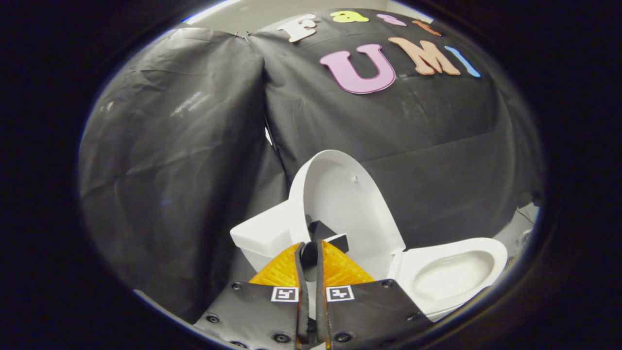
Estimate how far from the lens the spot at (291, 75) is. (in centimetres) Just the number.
59.4

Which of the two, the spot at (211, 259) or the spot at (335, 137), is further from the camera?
spot at (335, 137)

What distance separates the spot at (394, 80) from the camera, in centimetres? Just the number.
47.2

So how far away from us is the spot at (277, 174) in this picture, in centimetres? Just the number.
60.2

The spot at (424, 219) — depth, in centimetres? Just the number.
56.8

